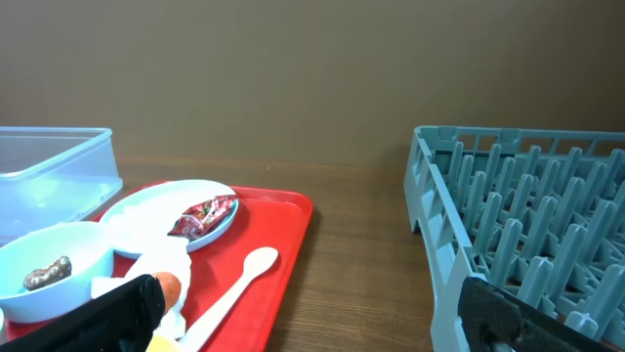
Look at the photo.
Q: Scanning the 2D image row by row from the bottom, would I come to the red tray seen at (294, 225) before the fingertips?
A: no
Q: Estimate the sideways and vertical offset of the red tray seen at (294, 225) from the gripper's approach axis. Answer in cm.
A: 2.2 centimeters left, 17.3 centimeters down
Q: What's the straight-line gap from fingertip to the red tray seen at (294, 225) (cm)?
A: 34.4 centimeters
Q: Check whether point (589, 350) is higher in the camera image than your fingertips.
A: no
